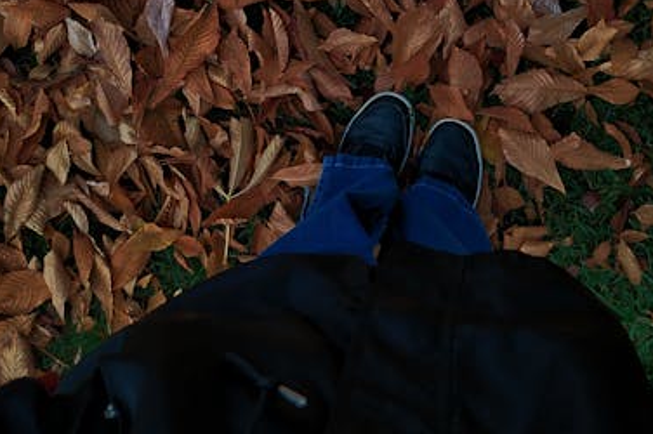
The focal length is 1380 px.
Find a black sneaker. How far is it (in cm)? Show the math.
Position in the image: (454, 157)
Endpoints: (436, 122), (476, 202)
Size in pixels = √((476 - 436)² + (202 - 122)²) = 89 px
True size ≈ 12.1 cm
Distance from the camera = focal length · true size / size in pixels = 1380 · 12.1 / 89 = 187.6 cm
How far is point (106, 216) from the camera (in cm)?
196.9
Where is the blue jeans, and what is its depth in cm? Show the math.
Position in the image: (379, 205)
Endpoints: (306, 210), (481, 221)
Size in pixels = √((481 - 306)² + (221 - 210)²) = 175 px
True size ≈ 22.9 cm
Distance from the camera = focal length · true size / size in pixels = 1380 · 22.9 / 175 = 180.6 cm
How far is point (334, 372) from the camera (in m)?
1.376
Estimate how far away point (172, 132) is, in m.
1.944
